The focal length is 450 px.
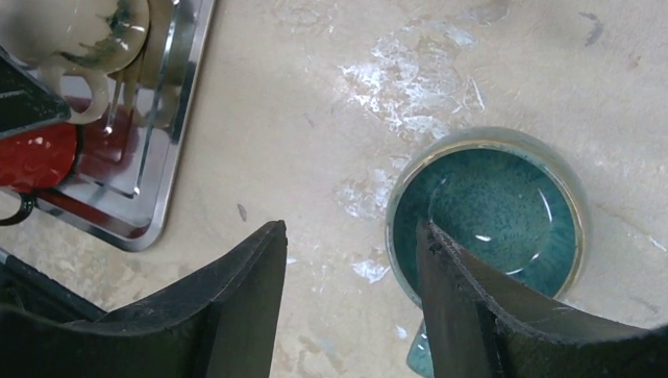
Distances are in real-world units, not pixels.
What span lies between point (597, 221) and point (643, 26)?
0.115 m

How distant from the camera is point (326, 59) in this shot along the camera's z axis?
1.055ft

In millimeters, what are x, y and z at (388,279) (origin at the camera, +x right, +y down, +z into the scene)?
(38, 63, 317)

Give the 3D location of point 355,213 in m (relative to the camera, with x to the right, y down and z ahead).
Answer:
(0.016, 0.018, 0.322)

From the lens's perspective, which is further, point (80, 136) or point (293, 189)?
point (80, 136)

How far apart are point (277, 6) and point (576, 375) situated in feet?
1.091

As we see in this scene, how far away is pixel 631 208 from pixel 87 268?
1.444ft

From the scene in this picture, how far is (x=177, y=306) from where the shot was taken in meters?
0.080

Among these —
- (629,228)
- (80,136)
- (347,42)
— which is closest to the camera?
(629,228)

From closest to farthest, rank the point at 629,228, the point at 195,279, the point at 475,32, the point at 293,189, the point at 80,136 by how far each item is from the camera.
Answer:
the point at 195,279, the point at 629,228, the point at 475,32, the point at 293,189, the point at 80,136

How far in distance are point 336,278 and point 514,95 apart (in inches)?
6.90

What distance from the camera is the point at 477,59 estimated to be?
28.3 cm

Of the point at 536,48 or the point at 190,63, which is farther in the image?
the point at 190,63

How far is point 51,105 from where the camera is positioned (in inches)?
11.91

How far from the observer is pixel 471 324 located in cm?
8.0

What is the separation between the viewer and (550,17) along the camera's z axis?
26.5 centimetres

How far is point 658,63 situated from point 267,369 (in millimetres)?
265

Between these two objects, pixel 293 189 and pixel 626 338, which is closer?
pixel 626 338

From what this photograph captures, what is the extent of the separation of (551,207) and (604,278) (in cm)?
5.5

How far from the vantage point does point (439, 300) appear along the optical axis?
0.110 m

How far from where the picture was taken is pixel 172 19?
1.212 feet

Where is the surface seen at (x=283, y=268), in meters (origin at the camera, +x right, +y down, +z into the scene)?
(-0.016, 0.026, 0.148)

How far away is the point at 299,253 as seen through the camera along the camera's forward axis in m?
0.341
